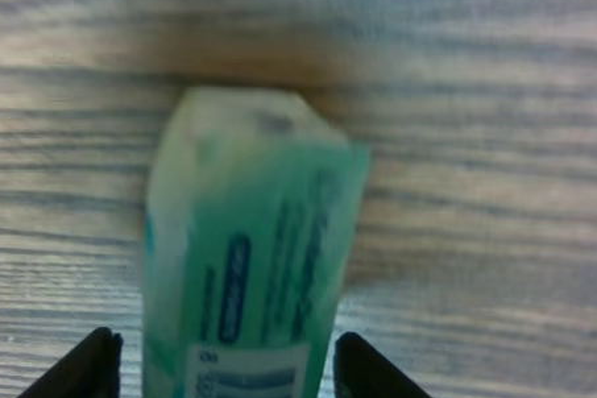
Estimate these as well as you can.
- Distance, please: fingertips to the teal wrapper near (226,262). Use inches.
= 1.4
